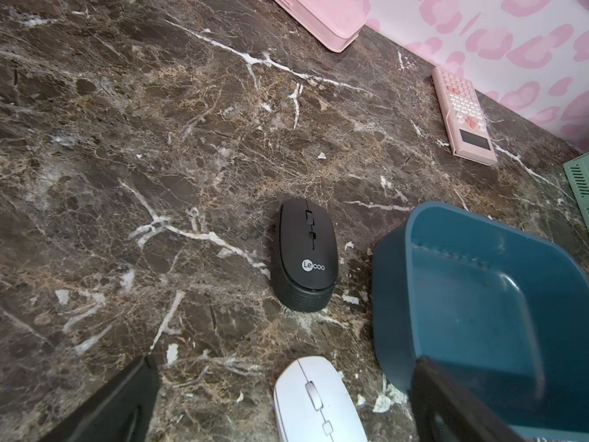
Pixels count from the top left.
> Note to self: check how much farther the dark teal storage box at 487,310 is from the camera than the white mouse at 319,410. [cm]
Around 12.5 cm, I think.
> Depth estimate for the black mouse at 304,255, please. [cm]
The black mouse at 304,255 sits about 22.1 cm away.
> how far away is the spot at 521,360 from the camera in this shot
[cm]
That's 30.6 cm.
> Based on this photo, what's the distance between the black mouse at 304,255 and the white mouse at 319,410? [cm]
Close to 10.3 cm.
> The spot at 557,392 or the spot at 514,0, which one's closer?
It's the spot at 557,392.
> Measured from the camera, is the spot at 482,304 farther than the spot at 544,80?
no
> Which of these two is further from the camera: the spot at 351,145, the spot at 435,78?
It would be the spot at 435,78.
> How far is the spot at 351,145 to the dark teal storage box at 487,310? [cm]
The distance is about 23.5 cm.
